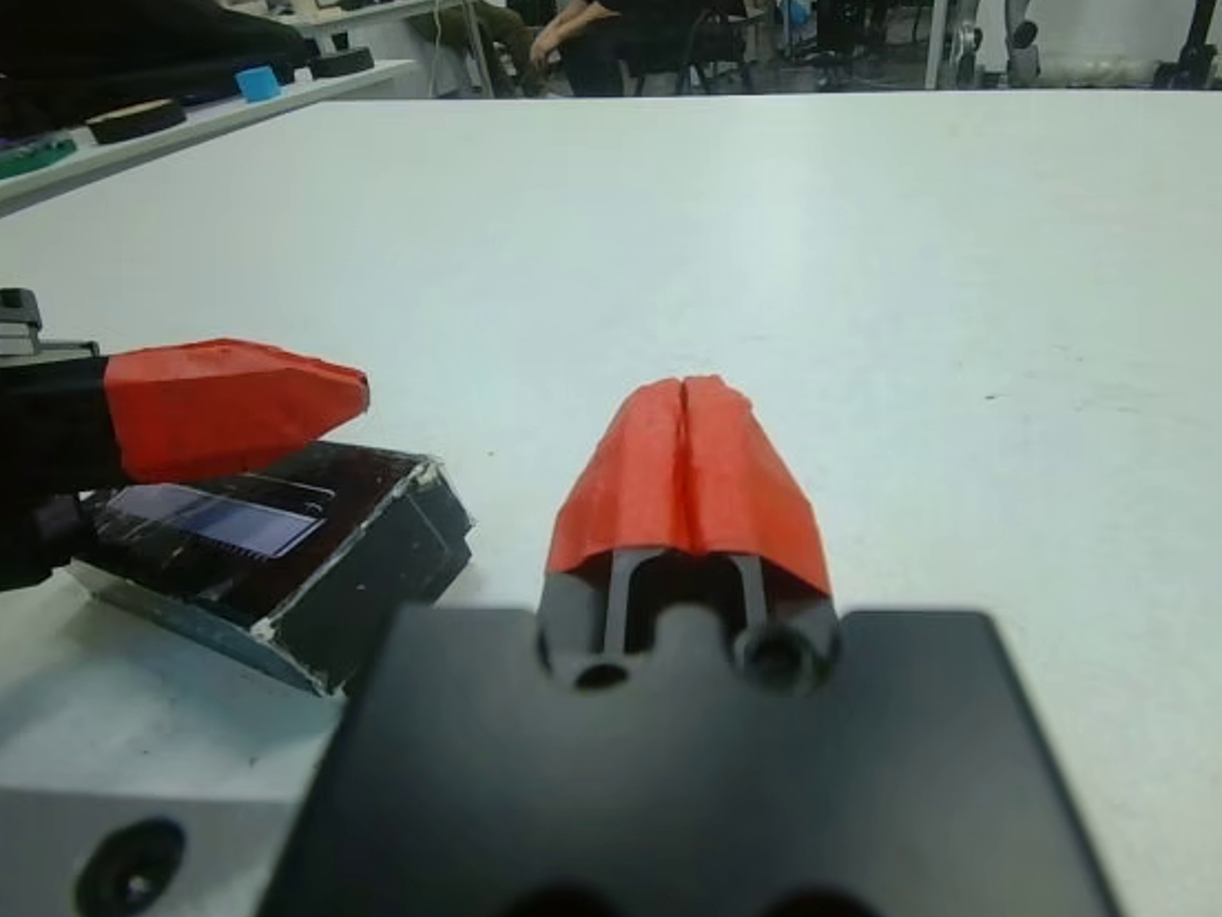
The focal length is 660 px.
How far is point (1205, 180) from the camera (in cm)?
33.5
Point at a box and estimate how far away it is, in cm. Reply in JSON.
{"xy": [282, 568], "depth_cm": 14.0}
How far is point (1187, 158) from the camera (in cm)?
36.2
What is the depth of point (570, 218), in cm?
40.6
